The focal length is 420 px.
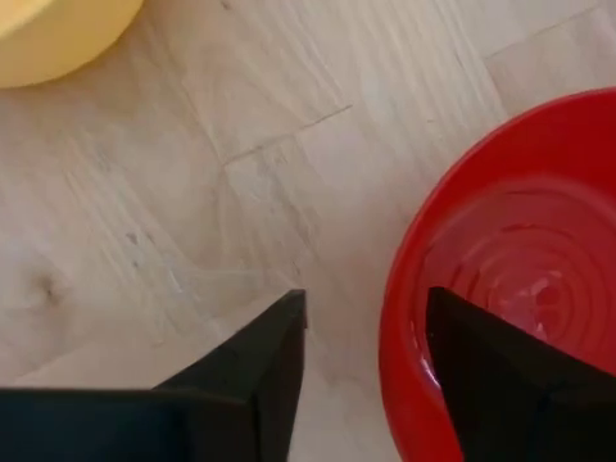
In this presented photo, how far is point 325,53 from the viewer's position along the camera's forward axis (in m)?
0.138

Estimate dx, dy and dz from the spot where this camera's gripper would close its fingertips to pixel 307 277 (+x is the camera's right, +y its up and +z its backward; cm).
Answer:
(-1.5, 0.4, -2.9)

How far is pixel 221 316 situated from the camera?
0.137 m

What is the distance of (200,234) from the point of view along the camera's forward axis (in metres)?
0.138

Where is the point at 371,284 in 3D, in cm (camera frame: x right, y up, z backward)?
(2.1, -1.8, -13.8)

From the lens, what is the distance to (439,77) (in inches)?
5.47

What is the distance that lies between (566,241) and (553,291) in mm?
17

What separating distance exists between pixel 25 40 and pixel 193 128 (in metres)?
0.050

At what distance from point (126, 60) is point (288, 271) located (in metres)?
0.087

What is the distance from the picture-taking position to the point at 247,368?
64 millimetres

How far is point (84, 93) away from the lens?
0.451 feet

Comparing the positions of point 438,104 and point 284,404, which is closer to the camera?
point 284,404

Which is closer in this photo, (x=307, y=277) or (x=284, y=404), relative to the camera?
(x=284, y=404)

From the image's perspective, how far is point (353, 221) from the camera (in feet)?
0.453

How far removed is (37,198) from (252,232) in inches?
2.77

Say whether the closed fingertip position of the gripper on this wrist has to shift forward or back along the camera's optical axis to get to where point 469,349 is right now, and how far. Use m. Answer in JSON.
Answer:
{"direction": "back", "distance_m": 0.030}

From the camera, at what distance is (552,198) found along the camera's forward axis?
127 mm

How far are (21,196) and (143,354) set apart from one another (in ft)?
0.212

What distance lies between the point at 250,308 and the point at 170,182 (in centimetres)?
4.9

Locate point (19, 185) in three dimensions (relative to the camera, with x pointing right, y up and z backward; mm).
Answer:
(-93, 15, -137)

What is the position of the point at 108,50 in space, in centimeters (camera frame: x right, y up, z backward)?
(-6.5, 5.9, -13.7)

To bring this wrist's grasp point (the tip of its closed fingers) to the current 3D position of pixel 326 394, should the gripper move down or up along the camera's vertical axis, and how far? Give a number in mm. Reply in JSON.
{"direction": "down", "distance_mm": 35}

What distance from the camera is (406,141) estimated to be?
0.139 m

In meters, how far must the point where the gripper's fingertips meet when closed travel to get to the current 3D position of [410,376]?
0.031
